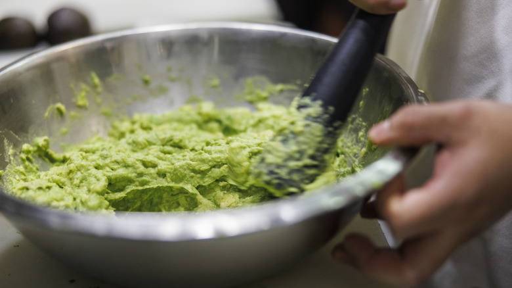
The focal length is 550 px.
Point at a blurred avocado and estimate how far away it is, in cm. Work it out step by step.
Position in the image: (67, 25)
Endpoints: (47, 31), (88, 21)
Size in the image = sqrt((88 - 47)^2 + (31 - 21)^2) = 42 px
True size ≈ 6.8 cm
Depth = focal length * true size / size in the image = 550 * 6.8 / 42 = 89.0 cm
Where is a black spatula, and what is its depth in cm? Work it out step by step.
Position in the image: (333, 103)
Endpoints: (273, 192), (379, 15)
Size in the image = sqrt((379 - 273)^2 + (192 - 15)^2) = 206 px
True size ≈ 18.0 cm
Depth = focal length * true size / size in the image = 550 * 18.0 / 206 = 48.1 cm
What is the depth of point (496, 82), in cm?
50.6
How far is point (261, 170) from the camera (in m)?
0.480
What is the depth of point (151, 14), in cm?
97.4
